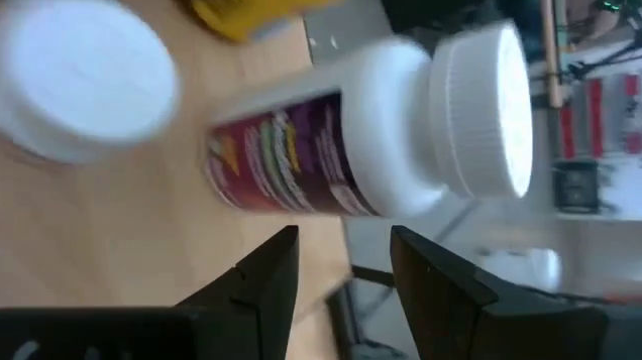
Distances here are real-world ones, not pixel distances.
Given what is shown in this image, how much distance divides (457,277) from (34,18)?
4.04 inches

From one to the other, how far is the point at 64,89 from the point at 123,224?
3.28 inches

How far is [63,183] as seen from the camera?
0.122 meters

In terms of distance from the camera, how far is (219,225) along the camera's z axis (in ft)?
0.560

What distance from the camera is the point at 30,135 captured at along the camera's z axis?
7.7 centimetres

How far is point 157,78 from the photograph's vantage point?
3.25 inches

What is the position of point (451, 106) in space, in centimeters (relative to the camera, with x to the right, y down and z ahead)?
(3.8, -2.2, 9.7)

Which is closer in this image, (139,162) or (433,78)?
(433,78)

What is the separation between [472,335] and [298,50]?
20.3 centimetres

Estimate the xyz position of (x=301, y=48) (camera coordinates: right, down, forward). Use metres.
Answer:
(-0.014, -0.090, 0.224)

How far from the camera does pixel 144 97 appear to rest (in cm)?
8.0

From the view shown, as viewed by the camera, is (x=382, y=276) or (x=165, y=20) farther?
(x=382, y=276)

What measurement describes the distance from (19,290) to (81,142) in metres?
0.078

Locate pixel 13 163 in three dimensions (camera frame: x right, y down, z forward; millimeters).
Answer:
(-108, -6, 112)

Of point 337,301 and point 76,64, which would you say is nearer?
point 76,64

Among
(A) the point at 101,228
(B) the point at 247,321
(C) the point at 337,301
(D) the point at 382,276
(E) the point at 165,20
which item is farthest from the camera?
(C) the point at 337,301

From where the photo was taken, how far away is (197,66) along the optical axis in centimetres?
16.5

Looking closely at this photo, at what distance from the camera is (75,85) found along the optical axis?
70 millimetres

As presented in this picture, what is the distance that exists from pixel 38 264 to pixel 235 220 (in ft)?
0.275

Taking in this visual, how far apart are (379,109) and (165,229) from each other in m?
0.111

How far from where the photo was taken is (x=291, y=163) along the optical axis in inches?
4.85

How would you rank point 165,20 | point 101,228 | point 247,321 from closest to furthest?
point 247,321 → point 101,228 → point 165,20

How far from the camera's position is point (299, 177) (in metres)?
0.123
